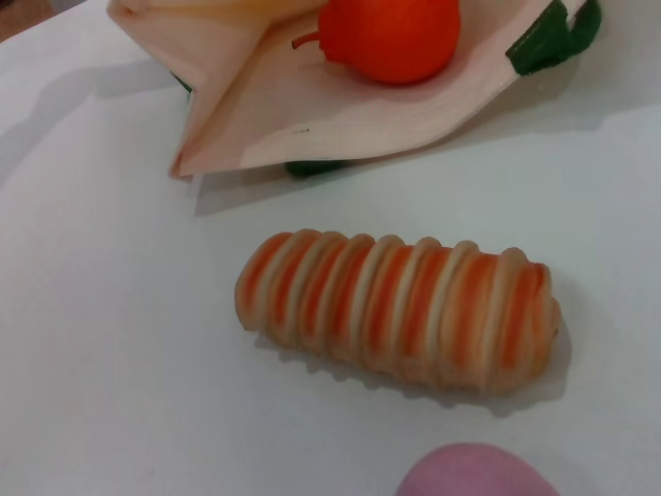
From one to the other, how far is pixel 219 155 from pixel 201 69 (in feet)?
0.169

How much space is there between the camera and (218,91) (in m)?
0.374

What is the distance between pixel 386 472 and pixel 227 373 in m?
0.094

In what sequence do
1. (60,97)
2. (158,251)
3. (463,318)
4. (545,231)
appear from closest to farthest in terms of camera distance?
(463,318) < (545,231) < (158,251) < (60,97)

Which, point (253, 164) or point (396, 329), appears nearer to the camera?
point (396, 329)

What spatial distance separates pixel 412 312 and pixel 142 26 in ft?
0.712

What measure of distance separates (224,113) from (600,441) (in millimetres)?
284

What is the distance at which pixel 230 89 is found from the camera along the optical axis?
401 mm

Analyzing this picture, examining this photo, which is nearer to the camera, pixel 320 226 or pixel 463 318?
pixel 463 318

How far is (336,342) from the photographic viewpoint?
0.259 meters

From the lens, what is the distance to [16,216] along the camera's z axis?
455mm

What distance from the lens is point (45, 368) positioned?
334 millimetres

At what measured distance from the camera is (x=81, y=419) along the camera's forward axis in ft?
0.991

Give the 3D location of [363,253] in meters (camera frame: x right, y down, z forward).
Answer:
(0.011, 0.002, 0.265)

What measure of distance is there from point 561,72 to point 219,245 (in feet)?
0.750

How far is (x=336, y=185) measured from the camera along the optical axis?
0.369 m

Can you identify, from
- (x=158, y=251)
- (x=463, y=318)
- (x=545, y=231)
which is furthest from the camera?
(x=158, y=251)

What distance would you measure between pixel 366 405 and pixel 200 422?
0.076 meters

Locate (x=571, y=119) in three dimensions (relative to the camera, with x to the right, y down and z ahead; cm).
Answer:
(12.9, -7.2, 34.7)

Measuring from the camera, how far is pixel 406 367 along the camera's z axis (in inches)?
9.63

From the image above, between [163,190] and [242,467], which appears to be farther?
[163,190]

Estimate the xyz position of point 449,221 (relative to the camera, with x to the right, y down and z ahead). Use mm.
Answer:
(57, -14, 320)

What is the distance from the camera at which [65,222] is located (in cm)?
43.0
